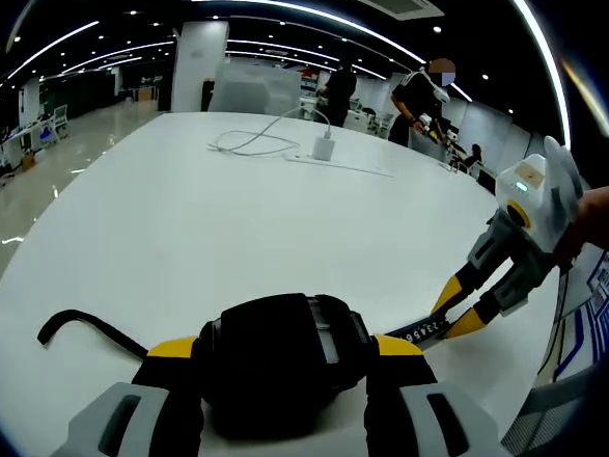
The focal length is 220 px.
What's farther from the viewpoint: the black tape measure case located at 277,360 or pixel 258,53? Reply in plain English.
Answer:
When the black tape measure case located at 277,360 and pixel 258,53 are compared by camera distance, the farther is pixel 258,53.
What's farther from the viewpoint: pixel 326,146 or pixel 380,107? Reply in plain English.
Answer:
When pixel 326,146 and pixel 380,107 are compared by camera distance, the farther is pixel 380,107.
What's farther from the viewpoint: pixel 175,195 or pixel 288,64? Reply in plain English.
Answer:
When pixel 175,195 and pixel 288,64 are compared by camera distance, the farther is pixel 288,64.
What's farther from the viewpoint: pixel 298,181 or pixel 465,195? Reply in plain English.
Answer:
When pixel 298,181 and pixel 465,195 are compared by camera distance, the farther is pixel 465,195.
Please determine how far apart pixel 298,181 and the black tape measure case located at 277,360 are. [mm] Reply in plain English.
Answer:
The vector from pixel 298,181 to the black tape measure case located at 277,360 has a length of 350 millimetres.
